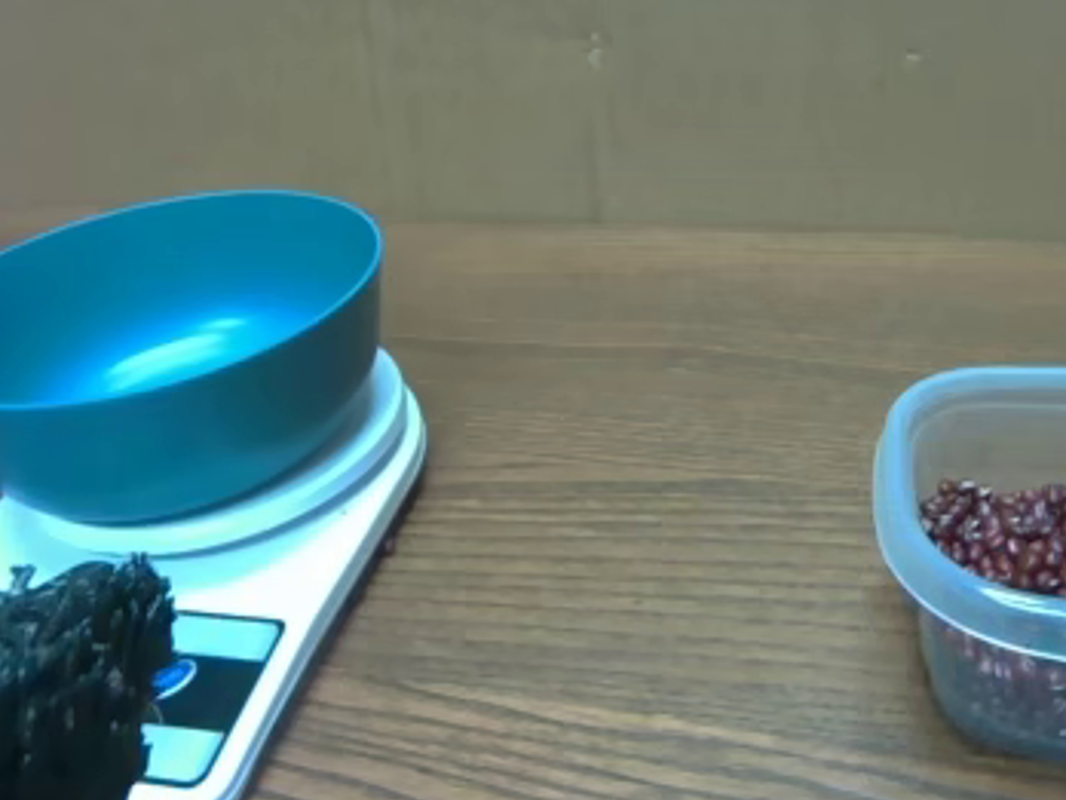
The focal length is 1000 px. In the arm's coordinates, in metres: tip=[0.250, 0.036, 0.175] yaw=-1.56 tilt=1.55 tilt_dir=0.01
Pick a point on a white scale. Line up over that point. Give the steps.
White scale: at (264, 562)
Spot straight below the gripper: below the image
Gap right in the image ≈ -0.141 m
Gap up in the image ≈ 0.192 m
Image right, in the arm's axes = (cos(yaw), sin(yaw)) = (cos(-1.56), sin(-1.56)) = (0.011, -1.000)
Image up, in the arm's axes = (-sin(yaw), cos(yaw)) = (1.000, 0.011)
Move = gap right * image right + gap up * image up = -0.141 * (0.011, -1.000) + 0.192 * (1.000, 0.011) = (0.190, 0.143) m
New position = tip + move = (0.250, 0.036) + (0.190, 0.143) = (0.440, 0.179) m
Distance to move = sqrt(0.190^2 + 0.143^2) = 0.238 m
Lined up to begin with (within 0.02 m)? 0.238 >= 0.02, so no
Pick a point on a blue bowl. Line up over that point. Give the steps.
Blue bowl: at (127, 412)
Spot straight below the gripper: below the image
Gap right in the image ≈ -0.163 m
Gap up in the image ≈ 0.178 m
Image right, in the arm's axes = (cos(yaw), sin(yaw)) = (cos(-1.56), sin(-1.56)) = (0.011, -1.000)
Image up, in the arm's axes = (-sin(yaw), cos(yaw)) = (1.000, 0.011)
Move = gap right * image right + gap up * image up = -0.163 * (0.011, -1.000) + 0.178 * (1.000, 0.011) = (0.176, 0.165) m
New position = tip + move = (0.250, 0.036) + (0.176, 0.165) = (0.426, 0.201) m
Distance to move = sqrt(0.176^2 + 0.165^2) = 0.241 m
Lined up to begin with (within 0.02 m)? 0.241 >= 0.02, so no
